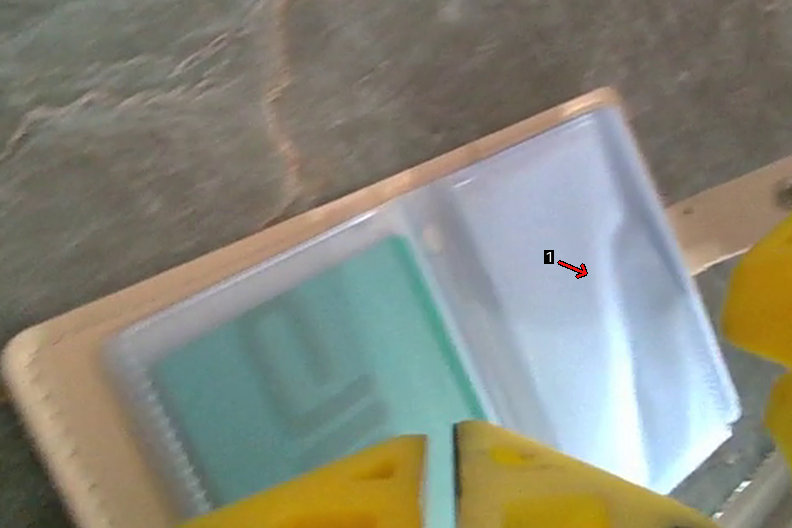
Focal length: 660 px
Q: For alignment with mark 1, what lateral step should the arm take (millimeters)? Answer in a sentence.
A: The off-center distance of mark 1 from the gripper centerline is 35 mm to the right.
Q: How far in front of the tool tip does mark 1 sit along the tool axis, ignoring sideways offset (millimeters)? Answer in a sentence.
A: Along the gripper's pointing direction, mark 1 lies ahead of the fingertips by 79 mm.
